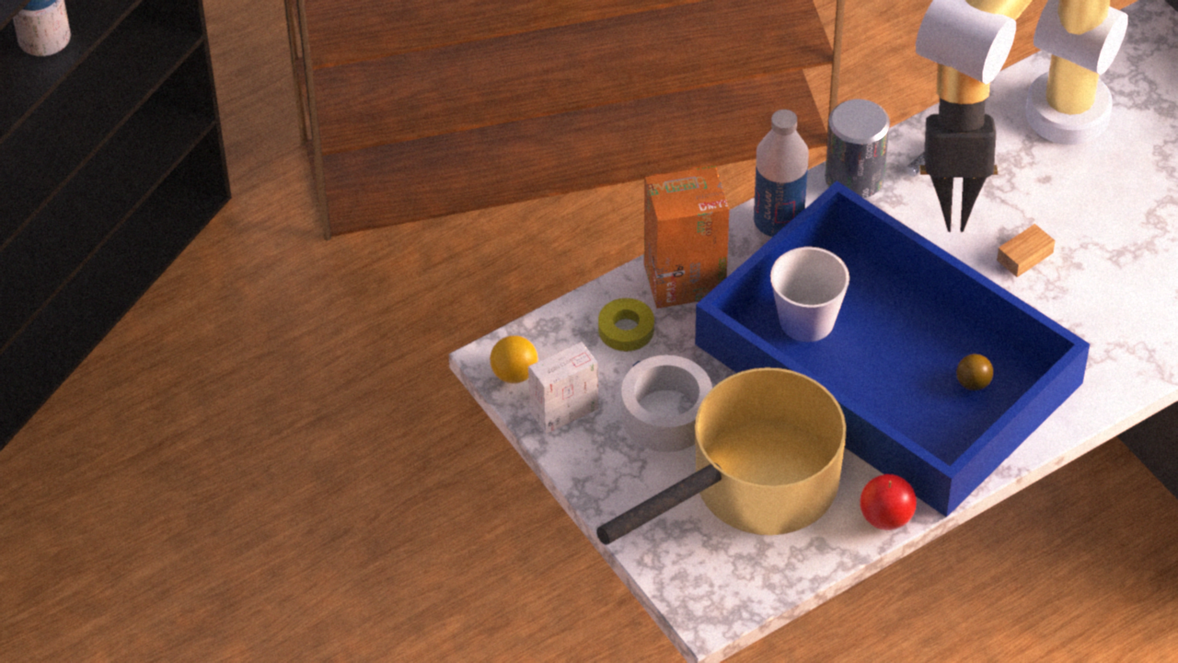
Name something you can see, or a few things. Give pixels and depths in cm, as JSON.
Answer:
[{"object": "can", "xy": [857, 146], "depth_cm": 383.1}]

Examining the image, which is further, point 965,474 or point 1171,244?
point 1171,244

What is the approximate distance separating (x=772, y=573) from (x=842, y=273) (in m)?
0.395

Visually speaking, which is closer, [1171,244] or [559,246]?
[1171,244]

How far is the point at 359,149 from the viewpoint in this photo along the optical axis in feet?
16.847

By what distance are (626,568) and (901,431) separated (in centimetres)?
37.3

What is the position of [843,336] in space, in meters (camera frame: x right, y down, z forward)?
(0.303, 0.006, 3.771)

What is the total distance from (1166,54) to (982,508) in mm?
756

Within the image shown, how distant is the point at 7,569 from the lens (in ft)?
15.196

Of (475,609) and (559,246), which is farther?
(559,246)

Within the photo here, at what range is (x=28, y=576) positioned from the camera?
4623 mm

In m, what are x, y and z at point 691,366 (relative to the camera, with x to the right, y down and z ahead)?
(0.120, 0.041, 3.687)

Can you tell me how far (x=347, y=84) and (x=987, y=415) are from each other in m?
1.600

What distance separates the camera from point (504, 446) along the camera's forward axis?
476.5cm

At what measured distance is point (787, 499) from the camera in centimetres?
354.0

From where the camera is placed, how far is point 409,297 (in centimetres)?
494.8

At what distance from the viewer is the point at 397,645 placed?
4.542 metres

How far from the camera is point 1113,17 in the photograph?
383.4 centimetres
